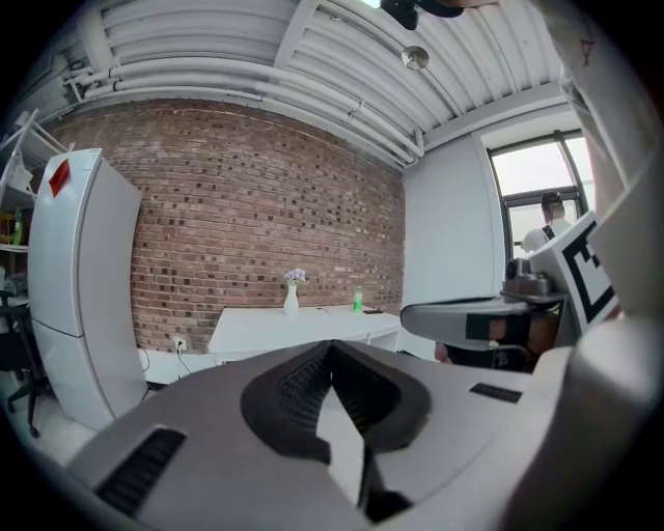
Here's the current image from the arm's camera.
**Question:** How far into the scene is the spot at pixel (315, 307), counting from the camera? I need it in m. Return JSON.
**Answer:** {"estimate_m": 1.330}

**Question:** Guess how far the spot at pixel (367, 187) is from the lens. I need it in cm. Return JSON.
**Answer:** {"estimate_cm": 163.8}

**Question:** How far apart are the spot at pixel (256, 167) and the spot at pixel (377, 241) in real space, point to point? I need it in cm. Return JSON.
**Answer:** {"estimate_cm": 137.5}

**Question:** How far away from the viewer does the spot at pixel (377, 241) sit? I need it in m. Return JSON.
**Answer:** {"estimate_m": 1.694}

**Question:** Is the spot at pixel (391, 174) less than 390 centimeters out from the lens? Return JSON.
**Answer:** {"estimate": true}

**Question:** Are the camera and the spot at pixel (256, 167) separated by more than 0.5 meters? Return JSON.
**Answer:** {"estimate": true}

